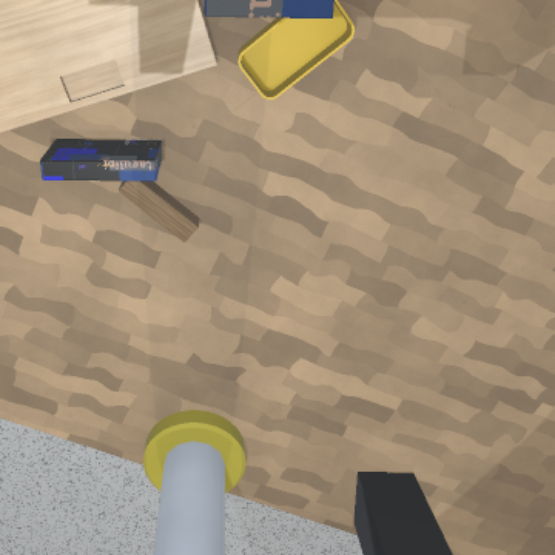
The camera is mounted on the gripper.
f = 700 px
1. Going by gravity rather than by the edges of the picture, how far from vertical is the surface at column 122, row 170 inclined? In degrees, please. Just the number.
89
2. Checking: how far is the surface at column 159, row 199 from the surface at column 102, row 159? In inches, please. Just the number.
2.3
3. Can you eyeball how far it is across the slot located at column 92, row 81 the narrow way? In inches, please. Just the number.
0.7
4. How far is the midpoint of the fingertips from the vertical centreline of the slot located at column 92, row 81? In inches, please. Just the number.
3.1
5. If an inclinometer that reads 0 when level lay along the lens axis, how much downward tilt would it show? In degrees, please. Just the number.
63
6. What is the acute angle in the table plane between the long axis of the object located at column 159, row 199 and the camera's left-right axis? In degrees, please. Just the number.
43
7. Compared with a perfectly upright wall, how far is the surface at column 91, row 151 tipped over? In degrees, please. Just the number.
0
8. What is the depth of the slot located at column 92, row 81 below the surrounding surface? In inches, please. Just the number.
0.2
